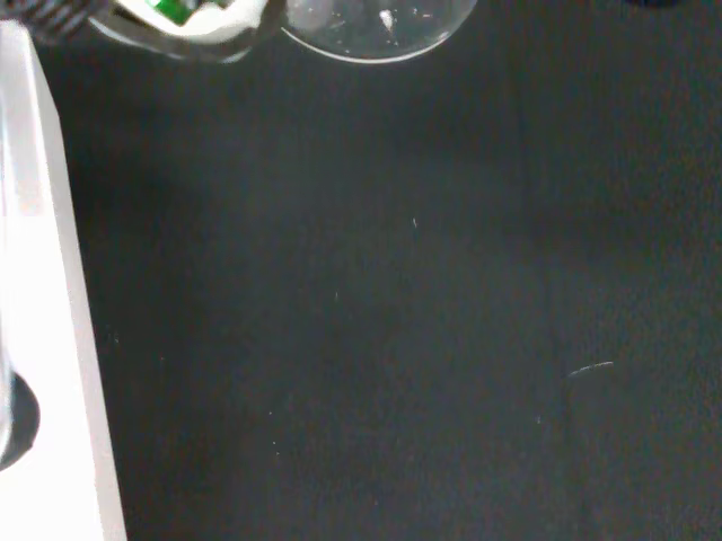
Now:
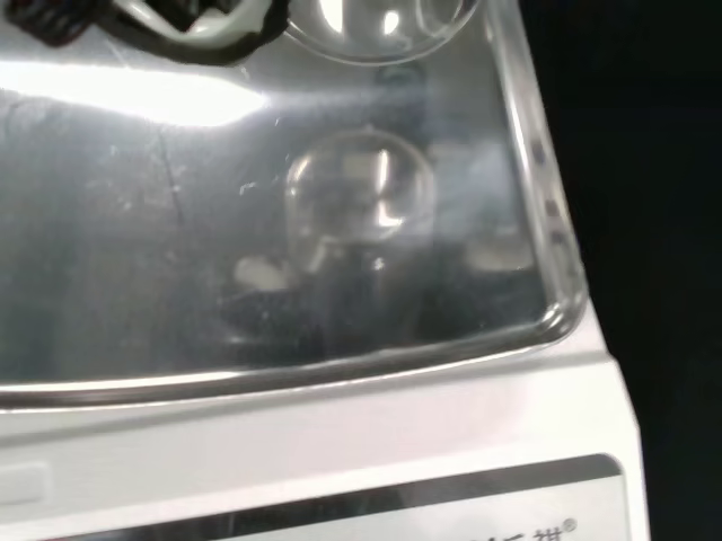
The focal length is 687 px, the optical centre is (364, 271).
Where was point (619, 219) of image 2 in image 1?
[208, 308]
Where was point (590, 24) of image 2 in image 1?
[194, 113]
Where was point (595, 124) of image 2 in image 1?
[191, 213]
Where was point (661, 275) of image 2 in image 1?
[245, 362]
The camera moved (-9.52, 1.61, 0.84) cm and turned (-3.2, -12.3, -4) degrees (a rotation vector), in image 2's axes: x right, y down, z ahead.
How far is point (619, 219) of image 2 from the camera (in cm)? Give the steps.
Same point in image 1: (208, 308)
Lens distortion: small
Without the rotation = (208, 308) rotated by (3.2, 12.3, 4) degrees = (357, 263)
Disparity in x = 357 - 619 = -262 px
Pixels from centre = 357 - 364 = -7 px
Depth = (focal length · move right - pixels from centre · move ahead) / disparity = (687 · (-9.52) - (-7) · 0.84) / (-262) = (-6540.24 - (-5.88)) / (-262) = -6534.36 / (-262) = 24.9 cm
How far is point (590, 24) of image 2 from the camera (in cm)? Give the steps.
Same point in image 1: (194, 113)
Lens distortion: small
Without the rotation = (194, 113) rotated by (3.2, 12.3, 4) degrees = (356, 71)
Disparity in x = 356 - 590 = -234 px
Pixels from centre = 356 - 364 = -8 px
Depth = (focal length · move right - pixels from centre · move ahead) / disparity = (687 · (-9.52) - (-8) · 0.84) / (-234) = (-6540.24 - (-6.72)) / (-234) = -6533.52 / (-234) = 27.9 cm
